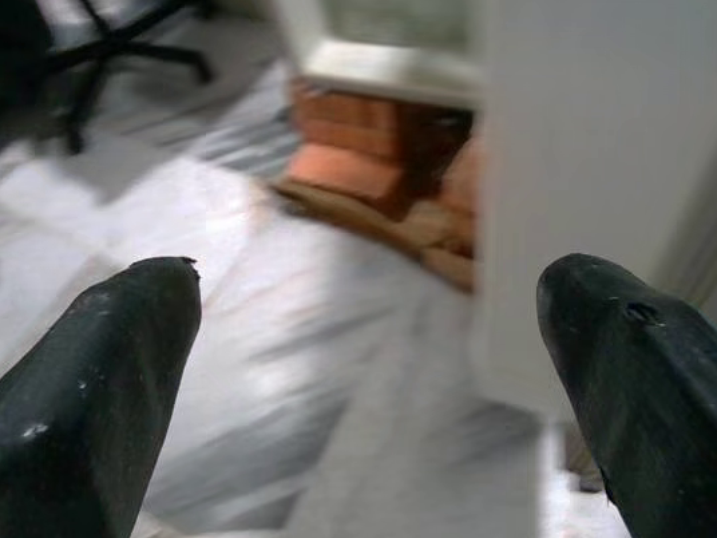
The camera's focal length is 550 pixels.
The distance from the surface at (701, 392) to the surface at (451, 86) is 0.771 m.
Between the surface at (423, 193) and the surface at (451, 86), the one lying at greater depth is the surface at (423, 193).
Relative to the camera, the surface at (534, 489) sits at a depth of 0.692 m.
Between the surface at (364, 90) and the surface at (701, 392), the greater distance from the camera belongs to the surface at (364, 90).
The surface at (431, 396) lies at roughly 0.789 m from the camera.
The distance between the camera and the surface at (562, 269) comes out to 0.095 m.
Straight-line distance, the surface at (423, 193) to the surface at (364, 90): 0.209 m.
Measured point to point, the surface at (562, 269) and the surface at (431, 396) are 0.721 m apart.
